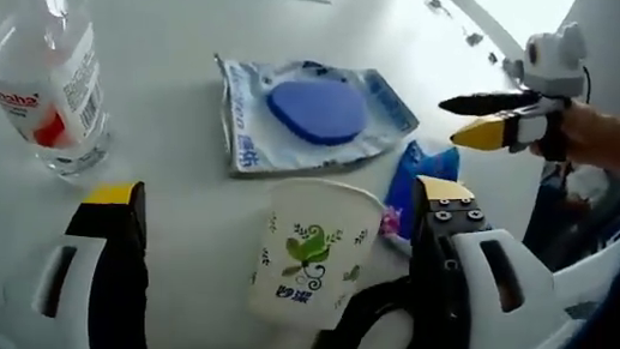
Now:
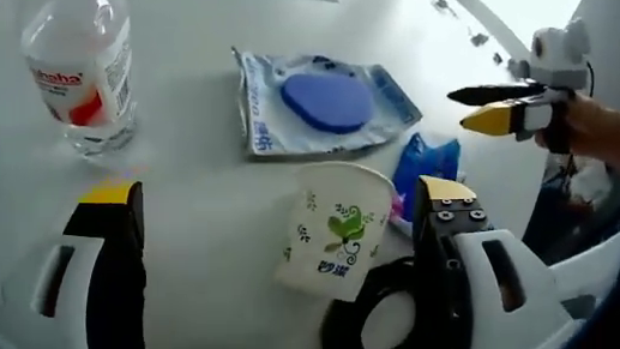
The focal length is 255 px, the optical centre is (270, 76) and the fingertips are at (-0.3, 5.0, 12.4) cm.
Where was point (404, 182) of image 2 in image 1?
[400, 195]
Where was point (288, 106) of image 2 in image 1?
[275, 117]
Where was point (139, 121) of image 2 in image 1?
[116, 136]
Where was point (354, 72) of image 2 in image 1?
[346, 77]
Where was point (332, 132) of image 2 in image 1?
[323, 144]
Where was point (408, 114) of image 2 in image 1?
[404, 122]
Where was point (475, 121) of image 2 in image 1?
[467, 136]
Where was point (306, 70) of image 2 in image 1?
[296, 76]
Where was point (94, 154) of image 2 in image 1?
[68, 174]
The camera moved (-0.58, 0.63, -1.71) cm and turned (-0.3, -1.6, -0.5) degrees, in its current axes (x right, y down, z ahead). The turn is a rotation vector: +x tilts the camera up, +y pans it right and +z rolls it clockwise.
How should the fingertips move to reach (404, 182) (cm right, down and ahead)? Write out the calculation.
Match in image 1: (400, 195)
Lens distortion: too large to triangulate
Depth by eye: about 21.3 cm
Right of the camera: about 13.4 cm
Down from the camera: about 10.6 cm
Offset = (right, down, depth) - fingertips = (13.4, 10.6, 21.3) - (-0.3, 5.0, 12.4) = (13.7, 5.6, 8.9) cm
Would closing now pinch that exact spot? no
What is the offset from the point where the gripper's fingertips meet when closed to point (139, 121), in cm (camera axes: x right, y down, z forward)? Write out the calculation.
Match in image 1: (116, 136)
Lens distortion: too large to triangulate
Depth by eye: about 18.8 cm
Right of the camera: about -10.8 cm
Down from the camera: about 3.8 cm
Offset = (right, down, depth) - fingertips = (-10.8, 3.8, 18.8) - (-0.3, 5.0, 12.4) = (-10.5, -1.2, 6.4) cm
Would closing now pinch that exact spot? no
